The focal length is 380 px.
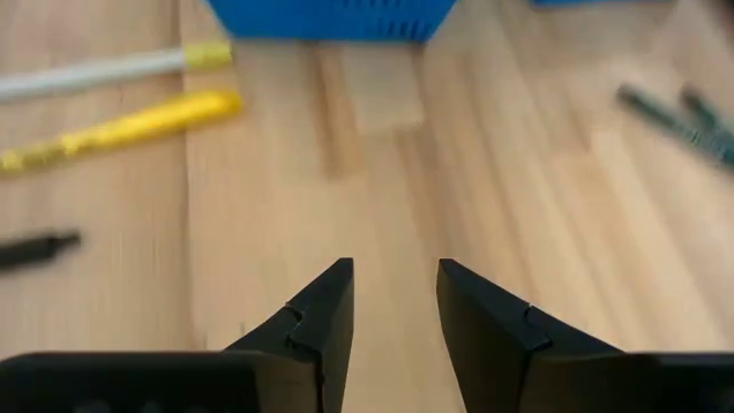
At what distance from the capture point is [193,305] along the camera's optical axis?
0.171 m

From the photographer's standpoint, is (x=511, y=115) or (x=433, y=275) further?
(x=511, y=115)

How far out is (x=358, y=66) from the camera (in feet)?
0.752

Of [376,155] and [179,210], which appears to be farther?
[376,155]

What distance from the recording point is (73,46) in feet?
0.708

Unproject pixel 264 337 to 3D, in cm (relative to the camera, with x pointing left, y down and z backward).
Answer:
(1.7, 2.2, -6.2)

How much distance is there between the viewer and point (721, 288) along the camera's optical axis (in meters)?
0.199

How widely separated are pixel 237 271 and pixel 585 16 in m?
0.284

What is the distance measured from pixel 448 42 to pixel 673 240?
0.575 ft

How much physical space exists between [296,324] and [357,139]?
0.514 feet

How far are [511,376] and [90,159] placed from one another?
218 mm

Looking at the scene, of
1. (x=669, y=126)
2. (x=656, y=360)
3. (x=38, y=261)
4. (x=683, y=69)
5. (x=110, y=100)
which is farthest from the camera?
(x=683, y=69)

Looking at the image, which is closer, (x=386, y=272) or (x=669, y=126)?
(x=386, y=272)

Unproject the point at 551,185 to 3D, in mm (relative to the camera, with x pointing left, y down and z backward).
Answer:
(-104, -12, -212)

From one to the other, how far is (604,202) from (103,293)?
262 mm

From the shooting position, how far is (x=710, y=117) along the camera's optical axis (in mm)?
236

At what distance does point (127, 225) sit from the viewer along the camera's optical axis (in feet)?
0.596

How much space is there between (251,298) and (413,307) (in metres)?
0.077

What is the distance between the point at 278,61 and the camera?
225mm

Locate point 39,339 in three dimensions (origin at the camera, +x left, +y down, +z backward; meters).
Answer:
(0.143, 0.058, -0.161)

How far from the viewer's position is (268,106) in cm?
21.3

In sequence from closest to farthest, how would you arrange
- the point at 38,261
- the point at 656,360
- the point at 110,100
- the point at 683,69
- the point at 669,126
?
the point at 656,360 → the point at 38,261 → the point at 110,100 → the point at 669,126 → the point at 683,69

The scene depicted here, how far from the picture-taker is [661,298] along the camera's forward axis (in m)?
0.194
